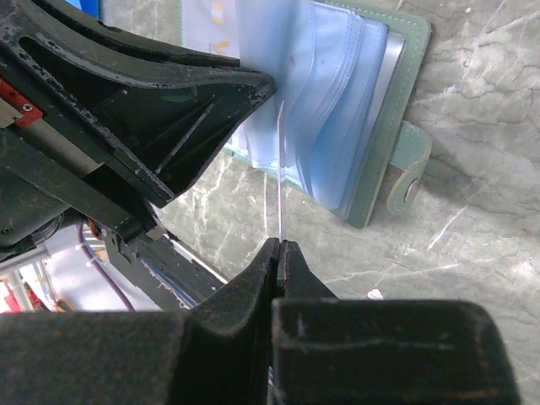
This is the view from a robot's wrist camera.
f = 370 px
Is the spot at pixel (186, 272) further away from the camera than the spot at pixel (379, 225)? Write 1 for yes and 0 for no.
1
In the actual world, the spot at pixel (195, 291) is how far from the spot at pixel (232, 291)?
12 in
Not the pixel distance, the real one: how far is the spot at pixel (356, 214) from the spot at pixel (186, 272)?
9 in
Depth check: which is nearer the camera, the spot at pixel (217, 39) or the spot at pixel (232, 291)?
the spot at pixel (232, 291)
